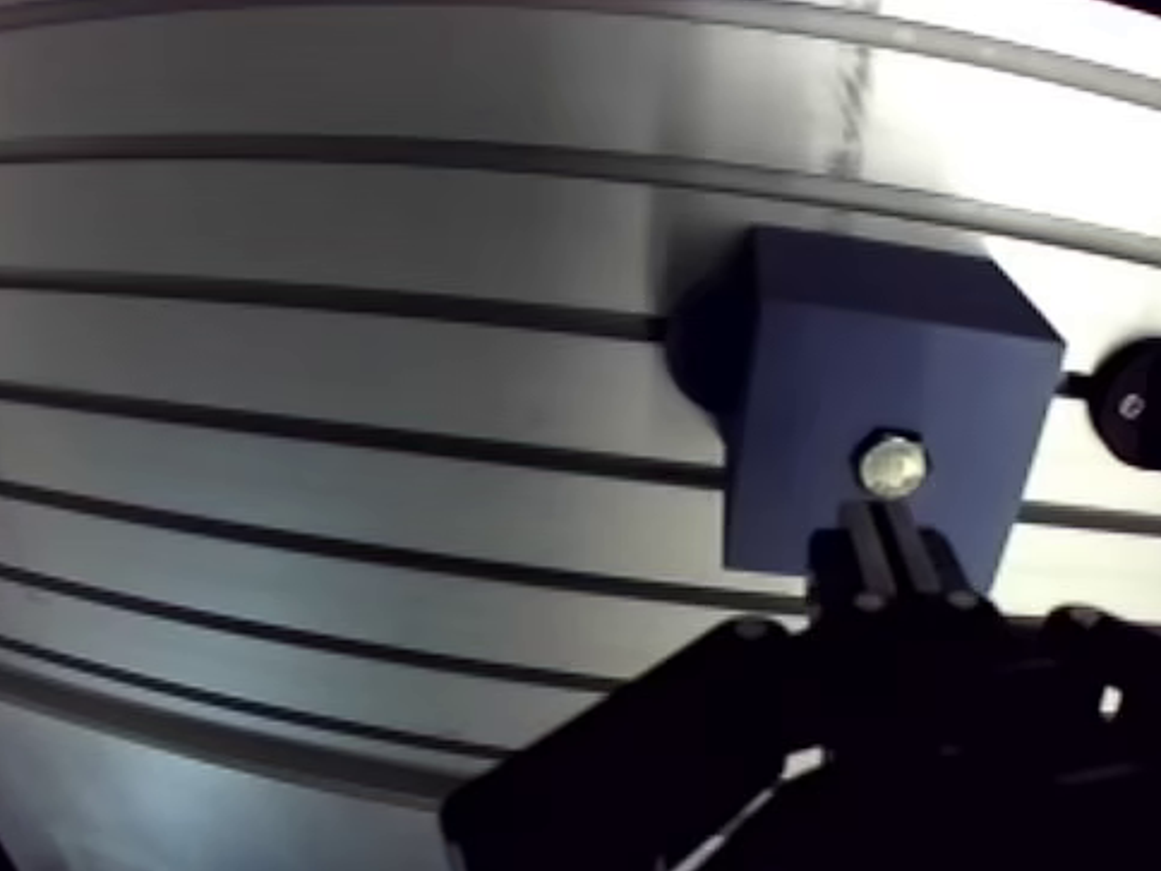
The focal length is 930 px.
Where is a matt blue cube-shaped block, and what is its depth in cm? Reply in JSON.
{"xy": [903, 346], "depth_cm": 20.9}
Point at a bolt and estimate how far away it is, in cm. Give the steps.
Position in the image: (891, 466)
Endpoints: (857, 466), (927, 466)
Apparent span = 927 - 857 = 70 px
Actual span ≈ 1.8 cm
Distance from the camera = focal length × actual span / apparent span = 930 × 1.8 / 70 = 23.9 cm
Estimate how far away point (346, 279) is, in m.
0.275
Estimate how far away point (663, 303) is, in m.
0.278
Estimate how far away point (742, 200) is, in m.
0.263
